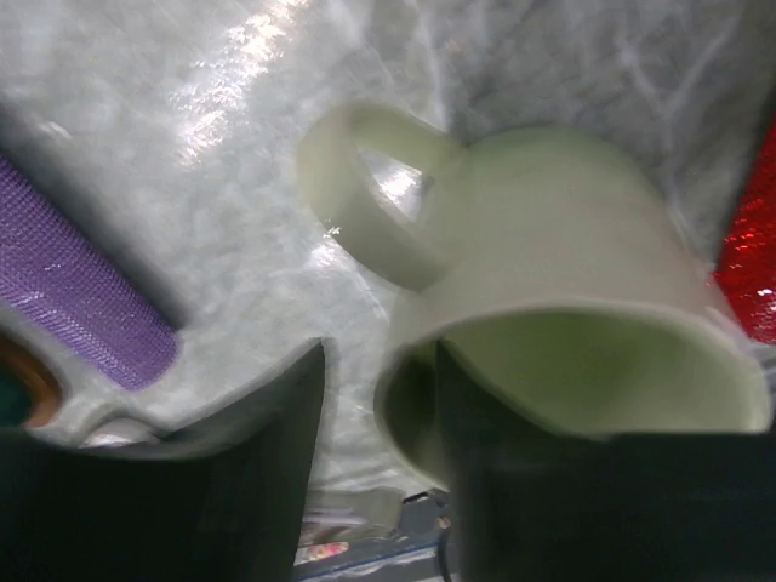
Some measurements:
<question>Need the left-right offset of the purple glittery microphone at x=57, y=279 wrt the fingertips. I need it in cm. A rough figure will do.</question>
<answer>Close to 13 cm left.</answer>
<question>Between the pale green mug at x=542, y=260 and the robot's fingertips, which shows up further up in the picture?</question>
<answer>The pale green mug at x=542, y=260 is further up in the picture.</answer>
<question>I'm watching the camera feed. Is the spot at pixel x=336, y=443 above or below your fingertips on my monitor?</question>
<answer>In the picture, the spot at pixel x=336, y=443 is below the fingertips.</answer>
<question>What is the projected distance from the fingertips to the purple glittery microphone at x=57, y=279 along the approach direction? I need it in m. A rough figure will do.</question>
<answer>Roughly 0.04 m.</answer>
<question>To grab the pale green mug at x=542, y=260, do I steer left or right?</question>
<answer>Right!</answer>
